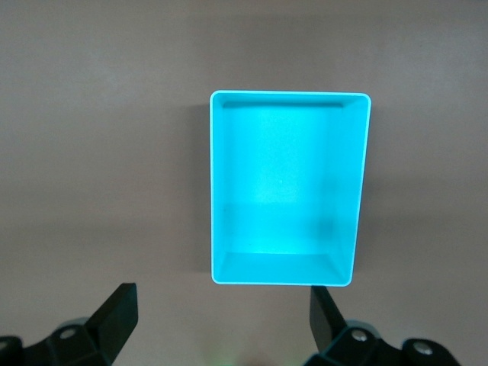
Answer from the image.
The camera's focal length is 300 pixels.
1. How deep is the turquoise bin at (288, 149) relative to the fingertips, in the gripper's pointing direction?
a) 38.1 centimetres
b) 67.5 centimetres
a
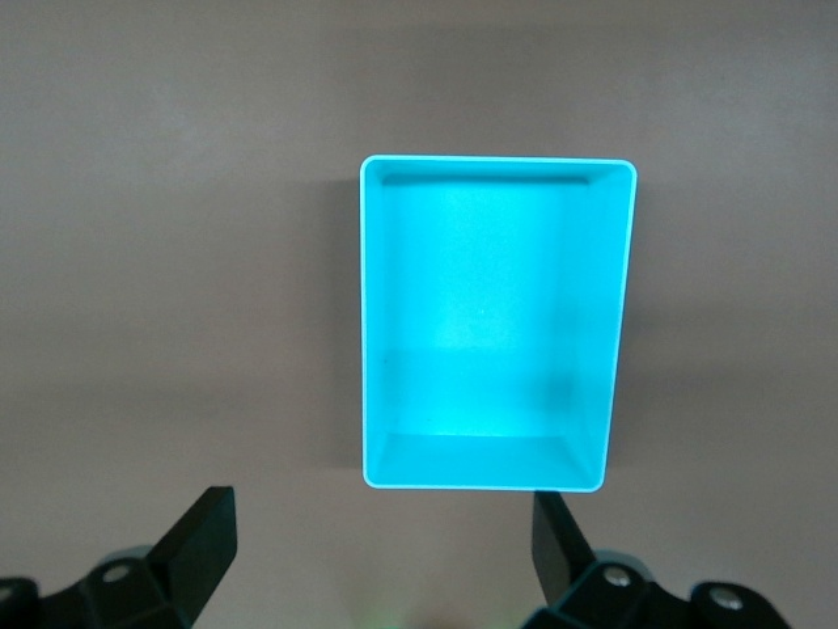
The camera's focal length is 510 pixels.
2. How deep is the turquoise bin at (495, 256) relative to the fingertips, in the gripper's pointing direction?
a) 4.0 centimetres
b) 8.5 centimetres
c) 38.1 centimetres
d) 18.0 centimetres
c
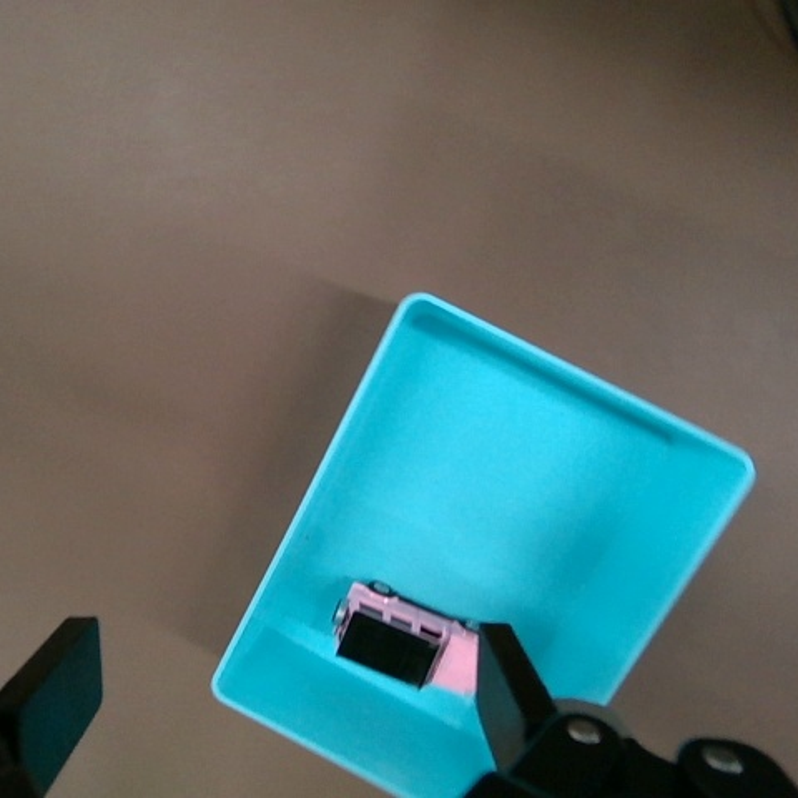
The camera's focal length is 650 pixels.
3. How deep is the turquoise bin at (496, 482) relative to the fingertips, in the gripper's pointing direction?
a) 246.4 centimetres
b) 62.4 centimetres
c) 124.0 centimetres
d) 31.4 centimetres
d
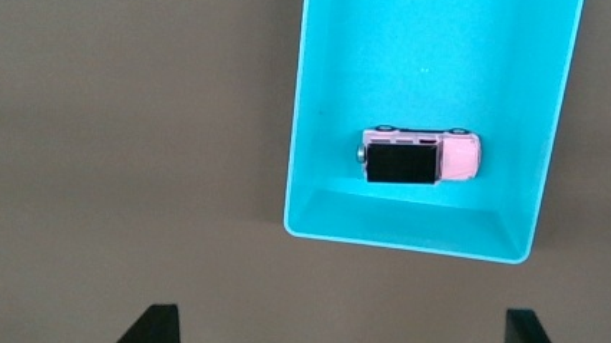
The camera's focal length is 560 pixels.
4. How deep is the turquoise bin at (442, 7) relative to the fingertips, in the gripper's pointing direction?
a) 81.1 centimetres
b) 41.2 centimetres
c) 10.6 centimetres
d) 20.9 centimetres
b
